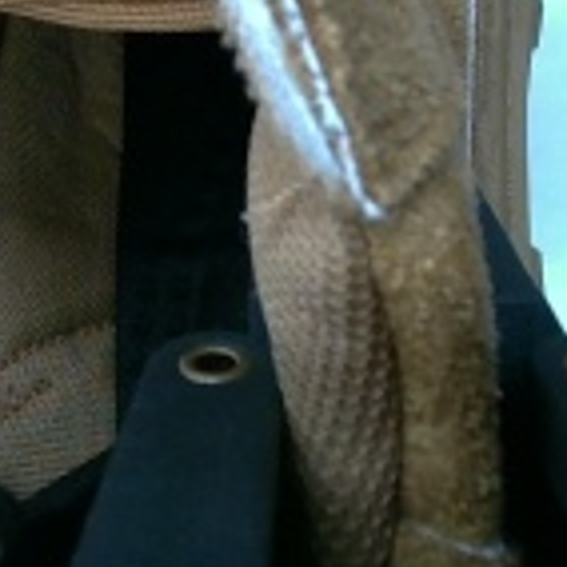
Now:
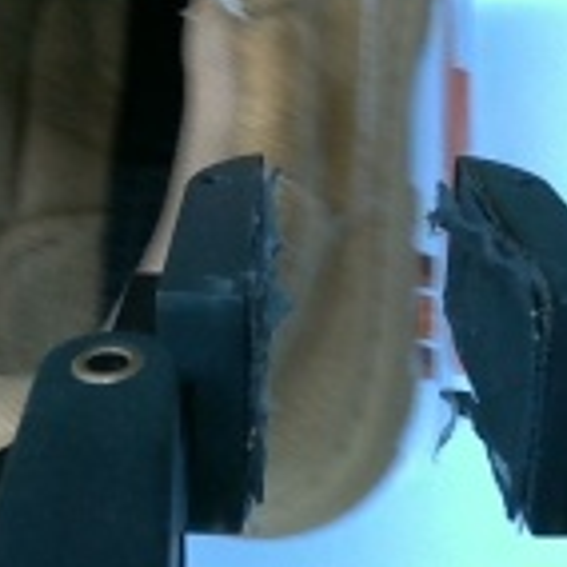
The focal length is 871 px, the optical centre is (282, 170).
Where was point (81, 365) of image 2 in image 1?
on the gripper
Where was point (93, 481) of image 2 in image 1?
on the gripper
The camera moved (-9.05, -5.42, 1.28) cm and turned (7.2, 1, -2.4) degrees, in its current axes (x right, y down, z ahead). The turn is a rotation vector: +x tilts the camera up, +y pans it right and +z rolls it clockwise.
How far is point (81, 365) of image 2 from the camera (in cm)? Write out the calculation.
Same point in image 1: it moves with the camera, so can't triangulate
Depth ~ 7.1 cm
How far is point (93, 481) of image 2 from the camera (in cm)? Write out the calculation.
Same point in image 1: it moves with the camera, so can't triangulate
Depth ~ 5.8 cm
